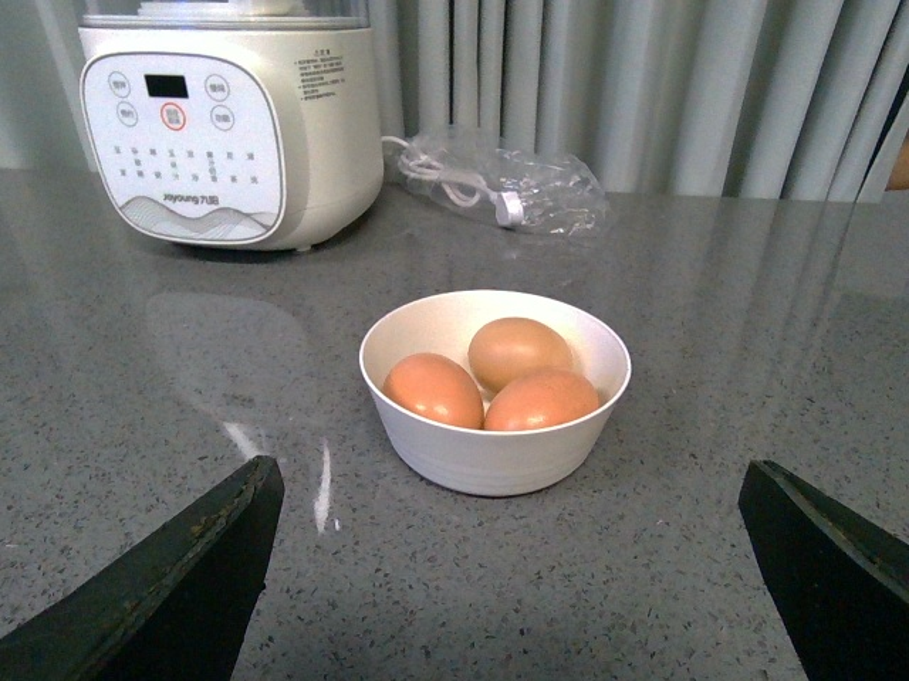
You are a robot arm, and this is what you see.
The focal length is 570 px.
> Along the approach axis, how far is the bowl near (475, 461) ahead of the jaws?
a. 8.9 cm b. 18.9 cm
a
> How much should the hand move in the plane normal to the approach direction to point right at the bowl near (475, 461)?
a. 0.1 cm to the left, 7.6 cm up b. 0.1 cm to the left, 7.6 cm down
b
